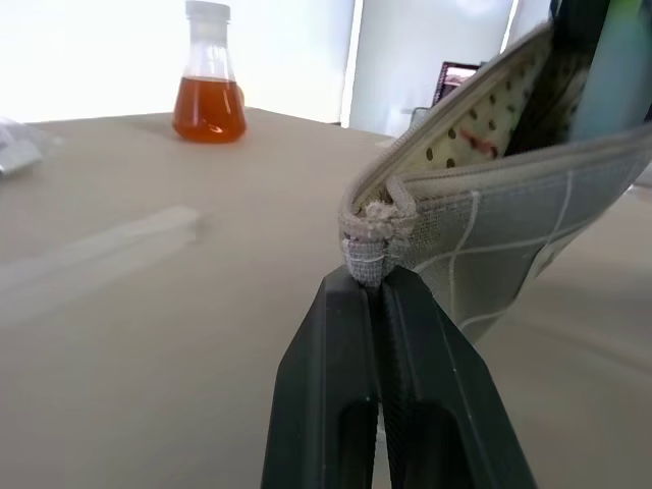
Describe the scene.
A black gripper holds the corner of an open grey fabric pouch with white lines and a spotted lining above a light tabletop. A clear bottle of amber liquid with a pale cap stands toward the back left. Bright white panels fill the background.
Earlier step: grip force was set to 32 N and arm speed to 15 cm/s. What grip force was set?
32 N
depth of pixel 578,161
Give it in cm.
about 10.4 centimeters
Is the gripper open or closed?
The gripper is closed on the corner of the pouch.
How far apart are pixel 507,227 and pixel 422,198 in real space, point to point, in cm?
about 3.3 centimeters
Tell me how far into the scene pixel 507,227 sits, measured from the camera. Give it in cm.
about 10.6 centimeters
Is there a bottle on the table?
Yes, there is a bottle on the table.
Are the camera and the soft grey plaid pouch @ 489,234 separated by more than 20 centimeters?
no
